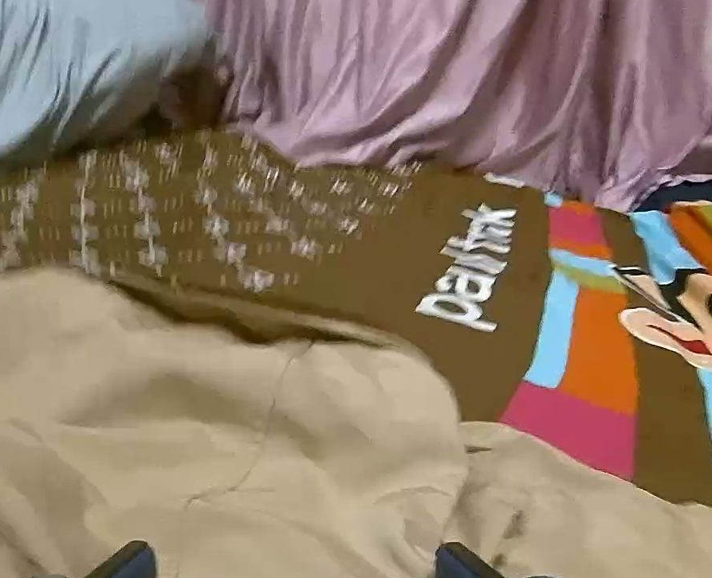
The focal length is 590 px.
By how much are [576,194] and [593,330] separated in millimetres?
771

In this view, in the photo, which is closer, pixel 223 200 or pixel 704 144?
pixel 223 200

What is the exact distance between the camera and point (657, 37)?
1.08 meters

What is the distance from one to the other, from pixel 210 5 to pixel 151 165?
0.68 metres

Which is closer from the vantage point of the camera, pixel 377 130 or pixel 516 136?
pixel 377 130

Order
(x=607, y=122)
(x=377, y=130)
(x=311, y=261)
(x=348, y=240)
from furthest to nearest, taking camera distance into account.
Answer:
1. (x=607, y=122)
2. (x=377, y=130)
3. (x=348, y=240)
4. (x=311, y=261)

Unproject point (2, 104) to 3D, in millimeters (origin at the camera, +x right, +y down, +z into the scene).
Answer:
(-505, -301, 740)

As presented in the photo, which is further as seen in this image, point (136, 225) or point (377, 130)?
point (377, 130)

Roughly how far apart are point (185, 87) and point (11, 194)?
76.2 centimetres

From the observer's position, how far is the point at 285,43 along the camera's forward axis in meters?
1.20

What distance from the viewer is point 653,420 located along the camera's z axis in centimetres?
38.5

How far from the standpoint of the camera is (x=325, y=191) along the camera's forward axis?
2.644 feet

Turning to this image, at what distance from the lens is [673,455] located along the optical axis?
341 millimetres

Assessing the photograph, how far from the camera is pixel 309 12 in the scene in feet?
3.83

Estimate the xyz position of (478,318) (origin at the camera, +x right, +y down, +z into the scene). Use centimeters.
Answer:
(10.7, 2.3, 51.3)

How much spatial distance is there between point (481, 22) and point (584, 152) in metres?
0.35

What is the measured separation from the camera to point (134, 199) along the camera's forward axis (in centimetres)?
67.6

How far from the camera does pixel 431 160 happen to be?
1.08 m

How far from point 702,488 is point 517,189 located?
737 millimetres

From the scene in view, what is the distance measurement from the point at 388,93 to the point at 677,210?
0.54 meters

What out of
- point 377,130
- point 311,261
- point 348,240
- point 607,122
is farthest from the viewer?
point 607,122

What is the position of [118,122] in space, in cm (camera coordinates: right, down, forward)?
(-39.9, -30.6, 94.9)

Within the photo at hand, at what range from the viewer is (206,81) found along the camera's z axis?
135.8 centimetres
